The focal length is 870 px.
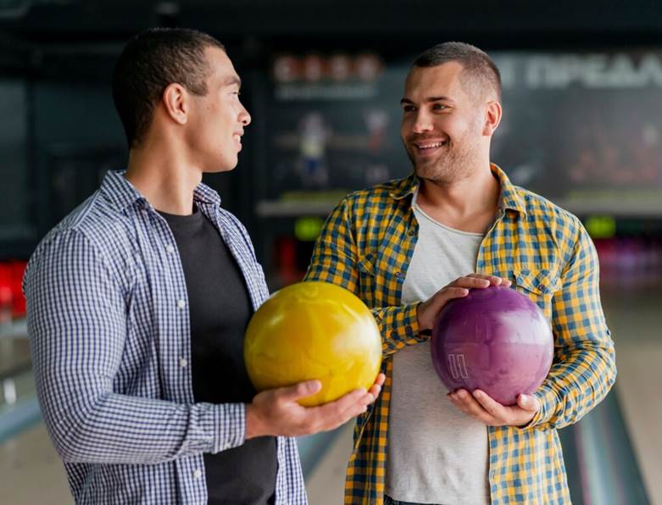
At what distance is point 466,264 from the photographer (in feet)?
5.92

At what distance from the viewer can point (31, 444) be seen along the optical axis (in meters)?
4.74

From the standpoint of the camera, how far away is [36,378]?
1306mm

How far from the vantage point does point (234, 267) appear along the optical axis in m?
1.59

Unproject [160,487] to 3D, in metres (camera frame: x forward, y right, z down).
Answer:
(1.38, -0.27, 0.38)

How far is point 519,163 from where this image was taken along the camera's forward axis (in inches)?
346

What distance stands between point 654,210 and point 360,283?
294 inches

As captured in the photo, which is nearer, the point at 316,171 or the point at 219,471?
the point at 219,471

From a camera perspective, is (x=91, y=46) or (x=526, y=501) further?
(x=91, y=46)

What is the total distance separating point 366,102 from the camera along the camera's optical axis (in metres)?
9.03

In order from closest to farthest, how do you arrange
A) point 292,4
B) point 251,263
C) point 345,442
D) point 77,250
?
point 77,250
point 251,263
point 345,442
point 292,4

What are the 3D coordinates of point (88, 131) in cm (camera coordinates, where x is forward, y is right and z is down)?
(952, -266, -133)

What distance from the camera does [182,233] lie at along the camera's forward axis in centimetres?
153

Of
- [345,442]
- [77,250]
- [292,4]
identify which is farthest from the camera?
[292,4]

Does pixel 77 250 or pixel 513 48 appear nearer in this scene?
pixel 77 250

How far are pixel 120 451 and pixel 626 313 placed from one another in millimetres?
7721

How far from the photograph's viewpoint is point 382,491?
1726 millimetres

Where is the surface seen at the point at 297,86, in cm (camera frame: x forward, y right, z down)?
(913, -36, -175)

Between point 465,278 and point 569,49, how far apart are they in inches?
307

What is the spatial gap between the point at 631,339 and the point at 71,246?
650cm

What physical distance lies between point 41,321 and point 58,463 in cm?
338

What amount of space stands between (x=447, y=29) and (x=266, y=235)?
2.85 metres

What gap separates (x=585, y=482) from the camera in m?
3.97
